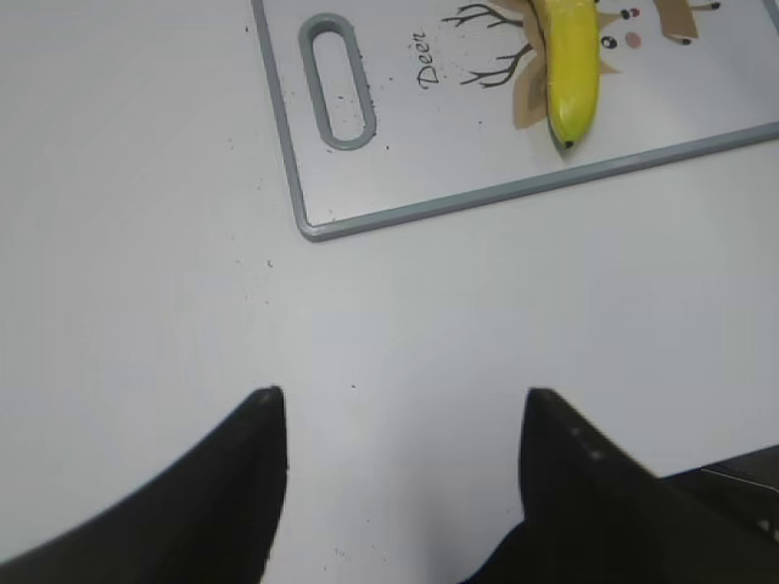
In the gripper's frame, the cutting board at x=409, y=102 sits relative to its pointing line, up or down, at 4 cm up.
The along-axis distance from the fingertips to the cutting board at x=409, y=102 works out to 32 cm.
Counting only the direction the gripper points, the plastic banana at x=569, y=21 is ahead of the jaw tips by 31 cm.
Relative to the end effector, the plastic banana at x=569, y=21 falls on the right.
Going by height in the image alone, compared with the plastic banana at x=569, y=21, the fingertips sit lower.
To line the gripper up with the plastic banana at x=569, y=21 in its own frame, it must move 9 cm up.
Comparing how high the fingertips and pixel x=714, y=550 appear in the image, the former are higher.
